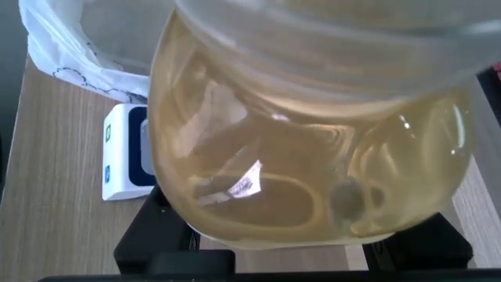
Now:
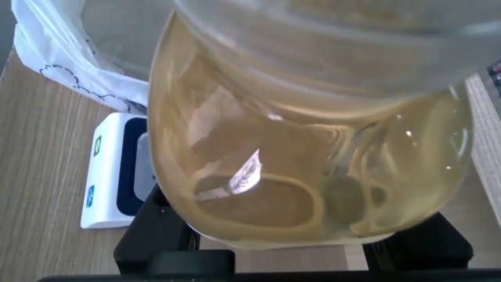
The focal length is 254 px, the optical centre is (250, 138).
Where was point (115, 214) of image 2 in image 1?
[129, 186]
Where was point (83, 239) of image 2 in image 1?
[105, 208]
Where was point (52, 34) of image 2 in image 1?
[59, 41]
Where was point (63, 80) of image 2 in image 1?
[73, 79]
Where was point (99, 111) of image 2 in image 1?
[105, 104]
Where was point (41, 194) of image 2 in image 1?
[68, 176]
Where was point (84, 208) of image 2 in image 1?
[104, 184]
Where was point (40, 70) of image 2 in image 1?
[53, 73]
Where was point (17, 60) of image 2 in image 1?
[33, 66]
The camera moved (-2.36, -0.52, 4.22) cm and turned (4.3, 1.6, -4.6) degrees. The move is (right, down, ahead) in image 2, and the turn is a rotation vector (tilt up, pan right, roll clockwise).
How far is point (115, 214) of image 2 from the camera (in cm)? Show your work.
In image 1: (129, 186)
Lens distortion: small
Without the rotation = (129, 186) rotated by (-4.3, -1.6, 4.6) degrees = (114, 196)
Shift in y = 196 − 214 = -18 px
Pixels from centre = 196 − 138 = 58 px
Depth = (focal length × move down − pixels from centre × move ahead) / shift = (254 × (-0.52) − 58 × 4.22) / (-18) = (-132.08 − 244.76) / (-18) = -376.84 / (-18) = 20.9 cm
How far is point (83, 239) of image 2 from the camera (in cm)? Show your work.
In image 1: (105, 208)
Lens distortion: small
Without the rotation = (105, 208) rotated by (-4.3, -1.6, 4.6) degrees = (86, 218)
Shift in y = 218 − 239 = -21 px
Pixels from centre = 218 − 138 = 80 px
Depth = (focal length × move down − pixels from centre × move ahead) / shift = (254 × (-0.52) − 80 × 4.22) / (-21) = (-132.08 − 337.6) / (-21) = -469.68 / (-21) = 22.4 cm
